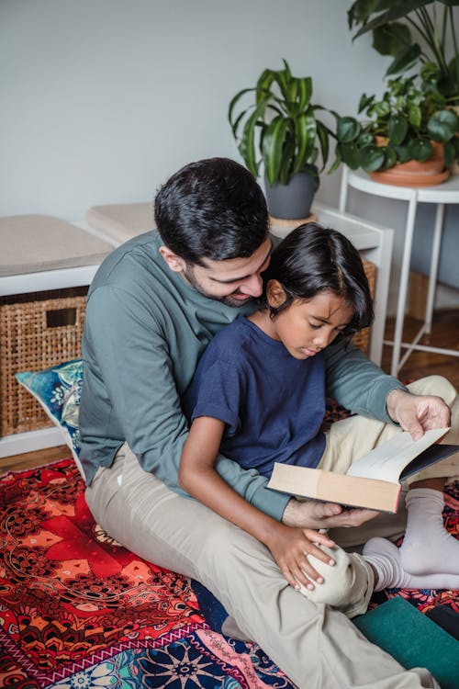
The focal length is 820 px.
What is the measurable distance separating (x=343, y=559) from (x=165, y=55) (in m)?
1.57

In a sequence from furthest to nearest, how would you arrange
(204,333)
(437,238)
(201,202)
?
(437,238), (204,333), (201,202)

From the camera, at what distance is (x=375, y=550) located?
4.91ft

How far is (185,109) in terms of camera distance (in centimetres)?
236

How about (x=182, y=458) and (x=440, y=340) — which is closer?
(x=182, y=458)

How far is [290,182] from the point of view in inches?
84.2

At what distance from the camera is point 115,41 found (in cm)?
218

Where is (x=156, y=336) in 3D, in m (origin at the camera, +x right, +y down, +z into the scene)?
(-0.12, -0.01, 1.38)

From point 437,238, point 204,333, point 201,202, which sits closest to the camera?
point 201,202

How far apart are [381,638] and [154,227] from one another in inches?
44.2

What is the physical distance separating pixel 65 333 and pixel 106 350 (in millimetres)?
592

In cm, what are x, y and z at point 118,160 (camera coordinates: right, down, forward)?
(-31, -52, 230)

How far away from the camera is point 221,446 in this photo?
141 cm

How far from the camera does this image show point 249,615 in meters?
1.22

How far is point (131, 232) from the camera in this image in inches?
78.1

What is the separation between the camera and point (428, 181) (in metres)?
2.24

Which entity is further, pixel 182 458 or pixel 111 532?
pixel 111 532

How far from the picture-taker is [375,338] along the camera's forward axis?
2.30m

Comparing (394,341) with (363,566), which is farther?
(394,341)

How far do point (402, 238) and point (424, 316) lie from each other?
293 millimetres

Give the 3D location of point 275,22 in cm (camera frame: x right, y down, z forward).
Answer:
(14, -95, 241)

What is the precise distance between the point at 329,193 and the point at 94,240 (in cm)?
105

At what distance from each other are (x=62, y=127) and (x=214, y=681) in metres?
1.50
